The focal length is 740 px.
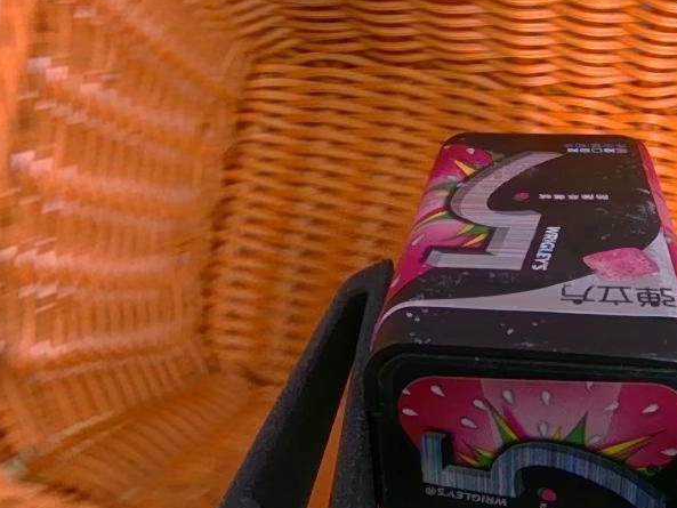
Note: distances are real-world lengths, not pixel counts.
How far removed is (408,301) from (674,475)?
3.8cm

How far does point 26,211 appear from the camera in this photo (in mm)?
213

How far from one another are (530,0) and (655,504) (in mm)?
181

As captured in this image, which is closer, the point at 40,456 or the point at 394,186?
the point at 40,456

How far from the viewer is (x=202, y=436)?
232 mm

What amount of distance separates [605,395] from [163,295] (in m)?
0.201

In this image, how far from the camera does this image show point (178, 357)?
260 mm

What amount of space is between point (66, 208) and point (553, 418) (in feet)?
0.578

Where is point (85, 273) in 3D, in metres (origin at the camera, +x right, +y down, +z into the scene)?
(-0.072, 0.006, 0.230)

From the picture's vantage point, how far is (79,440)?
21.6 centimetres

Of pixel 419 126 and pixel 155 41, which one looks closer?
pixel 155 41

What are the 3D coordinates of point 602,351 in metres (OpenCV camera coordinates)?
(0.029, 0.011, 0.078)

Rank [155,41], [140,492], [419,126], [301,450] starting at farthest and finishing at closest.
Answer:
[419,126]
[155,41]
[140,492]
[301,450]

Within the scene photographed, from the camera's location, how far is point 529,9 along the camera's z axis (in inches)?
9.05

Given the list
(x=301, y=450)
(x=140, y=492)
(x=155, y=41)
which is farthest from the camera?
(x=155, y=41)

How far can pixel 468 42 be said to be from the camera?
0.252 metres

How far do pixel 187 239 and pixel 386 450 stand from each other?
0.189m

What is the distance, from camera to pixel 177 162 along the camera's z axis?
0.856 feet

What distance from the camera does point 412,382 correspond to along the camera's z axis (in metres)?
0.084

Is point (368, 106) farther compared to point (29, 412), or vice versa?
point (368, 106)

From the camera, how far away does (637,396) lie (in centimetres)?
7.7

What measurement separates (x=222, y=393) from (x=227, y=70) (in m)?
0.112

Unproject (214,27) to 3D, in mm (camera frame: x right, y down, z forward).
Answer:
(-39, -74, 261)
